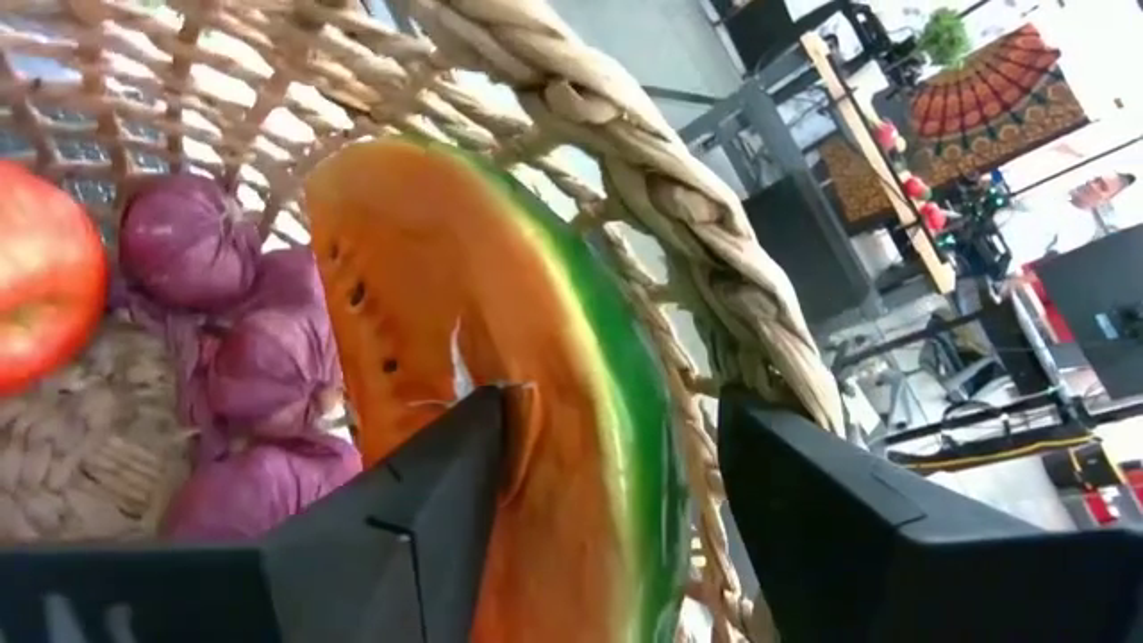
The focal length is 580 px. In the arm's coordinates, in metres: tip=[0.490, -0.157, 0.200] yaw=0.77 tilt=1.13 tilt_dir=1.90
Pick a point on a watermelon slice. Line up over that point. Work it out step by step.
Watermelon slice: pixel (484, 288)
Spot straight below the gripper: (621, 420)
Offset right in the image ≈ -0.030 m
Offset up in the image ≈ 0.018 m
Image right, in the arm's axes = (cos(yaw), sin(yaw)) = (cos(0.77), sin(0.77)) = (0.718, 0.696)
Image up, in the arm's axes = (-sin(yaw), cos(yaw)) = (-0.696, 0.718)
Move = offset right × image right + offset up × image up = -0.030 × (0.718, 0.696) + 0.018 × (-0.696, 0.718) = (-0.034, -0.008) m
Target = tip + move = (0.490, -0.157) + (-0.034, -0.008) = (0.456, -0.165) m
Distance to move = √((-0.034)² + (-0.008)²) = 0.035 m
Lined up before moving (within 0.02 m)? 0.035 ≥ 0.02, so no
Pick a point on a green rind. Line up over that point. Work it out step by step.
Green rind: pixel (659, 468)
Spot straight below the gripper: (621, 420)
Offset right in the image ≈ 0.003 m
Offset up in the image ≈ -0.010 m
Image right, in the arm's axes = (cos(yaw), sin(yaw)) = (cos(0.77), sin(0.77)) = (0.718, 0.696)
Image up, in the arm's axes = (-sin(yaw), cos(yaw)) = (-0.696, 0.718)
Move = offset right × image right + offset up × image up = 0.003 × (0.718, 0.696) + (-0.010) × (-0.696, 0.718) = (0.009, -0.005) m
Target = tip + move = (0.490, -0.157) + (0.009, -0.005) = (0.499, -0.162) m
Distance to move = √(0.009² + (-0.005)²) = 0.010 m
Lined up before moving (within 0.02 m)? 0.010 < 0.02, so yes
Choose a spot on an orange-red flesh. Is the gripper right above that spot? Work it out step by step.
Orange-red flesh: pixel (565, 429)
Spot straight below the gripper: (621, 420)
Offset right in the image ≈ -0.015 m
Offset up in the image ≈ -0.007 m
Image right, in the arm's axes = (cos(yaw), sin(yaw)) = (cos(0.77), sin(0.77)) = (0.718, 0.696)
Image up, in the arm's axes = (-sin(yaw), cos(yaw)) = (-0.696, 0.718)
Move = offset right × image right + offset up × image up = -0.015 × (0.718, 0.696) + (-0.007) × (-0.696, 0.718) = (-0.006, -0.015) m
Target = tip + move = (0.490, -0.157) + (-0.006, -0.015) = (0.484, -0.172) m
Distance to move = √((-0.006)² + (-0.015)²) = 0.016 m
Lined up (within 0.02 m)? 0.016 < 0.02, so yes
